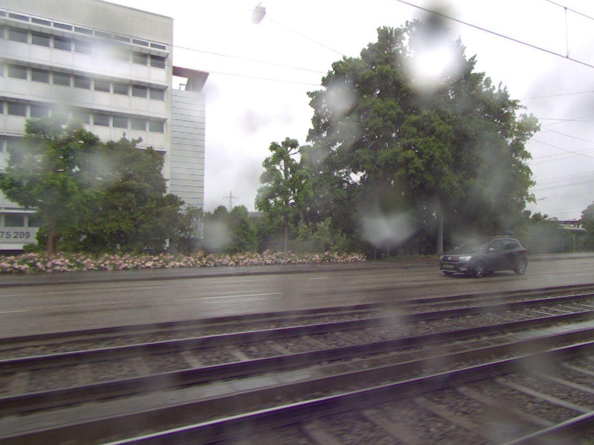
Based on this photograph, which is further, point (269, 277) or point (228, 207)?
point (228, 207)

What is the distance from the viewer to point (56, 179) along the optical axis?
18.6 metres

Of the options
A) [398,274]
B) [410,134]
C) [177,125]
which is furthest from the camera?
[177,125]

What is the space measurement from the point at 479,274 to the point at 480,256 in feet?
3.07

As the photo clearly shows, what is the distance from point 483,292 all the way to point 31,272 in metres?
16.9

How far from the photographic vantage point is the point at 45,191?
60.9 ft

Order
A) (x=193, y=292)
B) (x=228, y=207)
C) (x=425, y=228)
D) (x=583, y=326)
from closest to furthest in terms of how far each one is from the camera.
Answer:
(x=583, y=326) < (x=193, y=292) < (x=425, y=228) < (x=228, y=207)

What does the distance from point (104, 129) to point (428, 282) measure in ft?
139

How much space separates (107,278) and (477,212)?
2539 centimetres

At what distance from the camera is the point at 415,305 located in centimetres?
978

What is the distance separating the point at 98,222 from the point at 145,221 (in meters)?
2.94

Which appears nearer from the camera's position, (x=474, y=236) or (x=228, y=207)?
(x=474, y=236)

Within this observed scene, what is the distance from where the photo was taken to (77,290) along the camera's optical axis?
12.4 metres

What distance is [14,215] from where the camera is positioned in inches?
1714

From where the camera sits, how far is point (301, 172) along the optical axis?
23.8m

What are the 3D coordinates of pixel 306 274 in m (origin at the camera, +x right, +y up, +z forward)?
(0.37, -1.87, 16.58)

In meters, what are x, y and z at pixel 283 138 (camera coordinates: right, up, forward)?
(-0.73, 4.61, 25.26)

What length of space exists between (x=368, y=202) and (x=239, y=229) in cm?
4948

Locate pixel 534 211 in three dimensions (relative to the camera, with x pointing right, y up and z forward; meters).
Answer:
(23.00, 1.04, 41.75)

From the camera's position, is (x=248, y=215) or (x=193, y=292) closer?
(x=193, y=292)

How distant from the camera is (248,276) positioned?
1576 centimetres

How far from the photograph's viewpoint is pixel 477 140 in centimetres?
2823

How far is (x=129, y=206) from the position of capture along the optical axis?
108 ft
